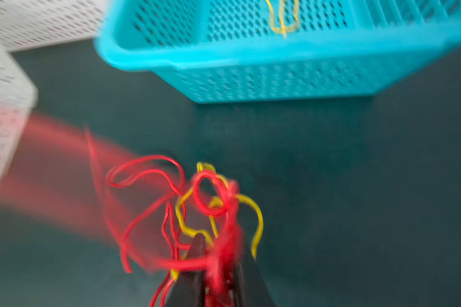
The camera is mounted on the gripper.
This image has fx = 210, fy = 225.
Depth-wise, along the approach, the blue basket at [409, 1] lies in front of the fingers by 14 cm.
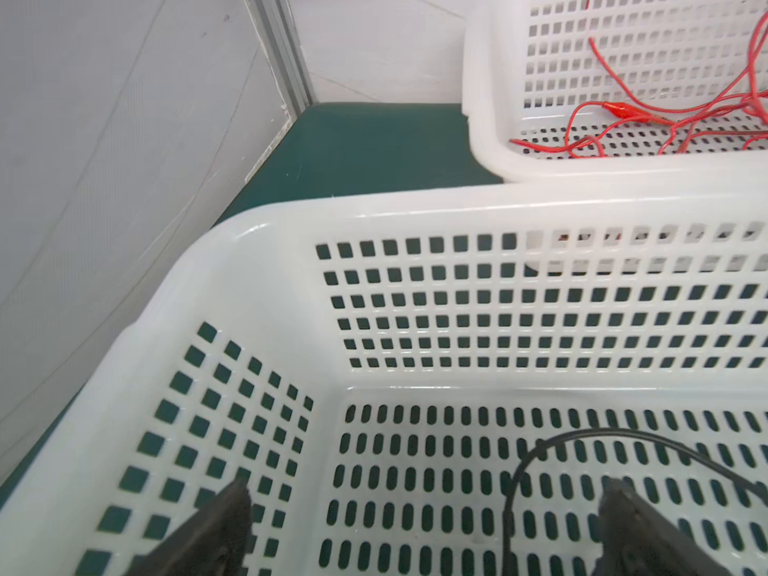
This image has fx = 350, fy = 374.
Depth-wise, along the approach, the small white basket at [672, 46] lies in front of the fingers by 31 cm.
